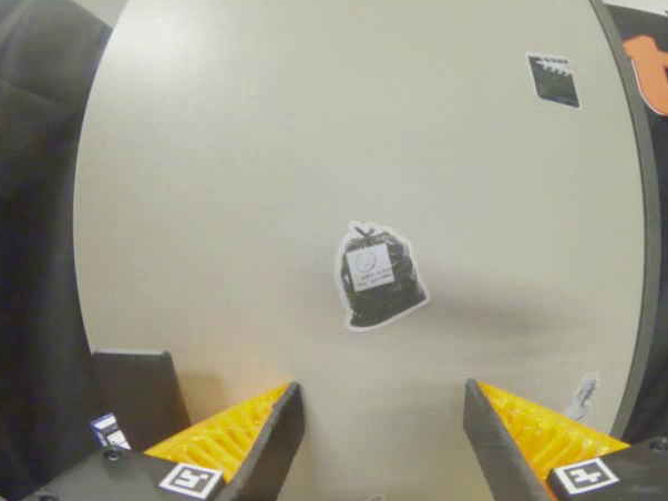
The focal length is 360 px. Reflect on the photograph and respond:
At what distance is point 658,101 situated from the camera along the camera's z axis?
20.02 inches

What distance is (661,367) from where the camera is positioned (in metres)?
0.573

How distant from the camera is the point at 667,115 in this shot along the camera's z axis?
508 millimetres

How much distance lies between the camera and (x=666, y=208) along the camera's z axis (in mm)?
543
